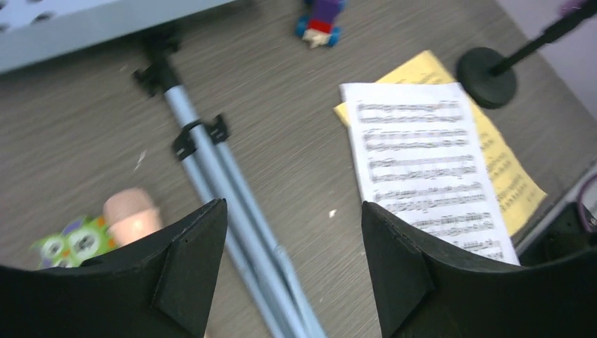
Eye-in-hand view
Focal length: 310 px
<question>Which is nearer to us in this shot, the spot at (536,127) or the spot at (419,161)?
(A) the spot at (419,161)
(B) the spot at (536,127)</question>
<answer>(A)</answer>
<question>Depth of the spot at (158,270) from the viewer?
(A) 8 centimeters
(B) 4 centimeters</question>
<answer>(A)</answer>
<question>What's the depth of the spot at (325,16) in this frame?
(A) 13 centimeters
(B) 39 centimeters
(C) 22 centimeters
(D) 69 centimeters</question>
<answer>(B)</answer>
<question>What's the range from the camera to the spot at (575,158)?
(A) 29 centimeters
(B) 50 centimeters</question>
<answer>(B)</answer>
<question>is the spot at (109,165) behind the spot at (452,267) depth-wise
(A) Yes
(B) No</question>
<answer>(A)</answer>
<question>I'm wondering how far the spot at (158,270) is from the spot at (419,161).
(A) 87 centimeters
(B) 182 centimeters
(C) 20 centimeters
(D) 42 centimeters</question>
<answer>(D)</answer>
